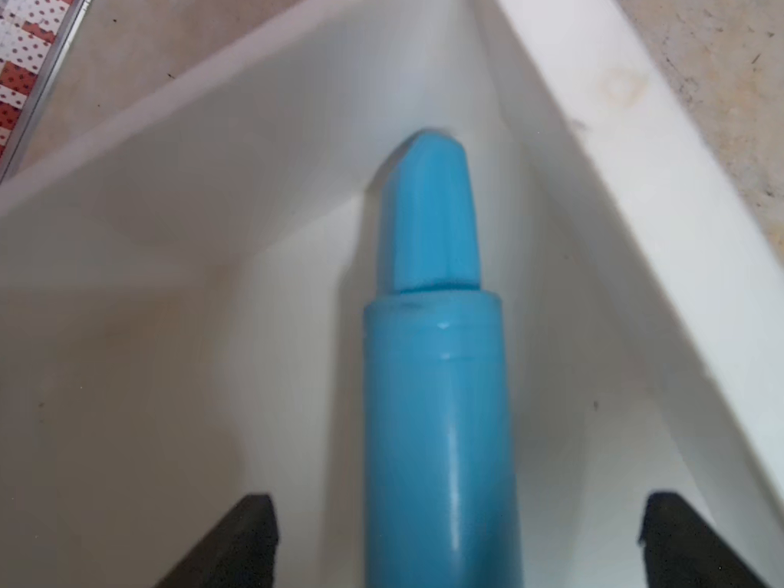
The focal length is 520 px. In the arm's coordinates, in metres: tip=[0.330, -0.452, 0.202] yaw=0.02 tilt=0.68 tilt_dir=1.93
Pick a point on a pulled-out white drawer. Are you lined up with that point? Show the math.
Pulled-out white drawer: at (629, 93)
Going straight down, the gripper lands at: (464, 512)
Error right in the image ~ 0.032 m
Error up in the image ~ 0.063 m
Image right, in the arm's axes = (cos(yaw), sin(yaw)) = (cos(0.02), sin(0.02)) = (1.000, 0.020)
Image up, in the arm's axes = (-sin(yaw), cos(yaw)) = (-0.020, 1.000)
Move = error right * image right + error up * image up = 0.032 * (1.000, 0.020) + 0.063 * (-0.020, 1.000) = (0.031, 0.064) m
New position = tip + move = (0.330, -0.452) + (0.031, 0.064) = (0.361, -0.388) m
Length of the move = sqrt(0.031**2 + 0.064**2) = 0.071 m
Lined up (within 0.02 m)? 0.071 >= 0.02, so no
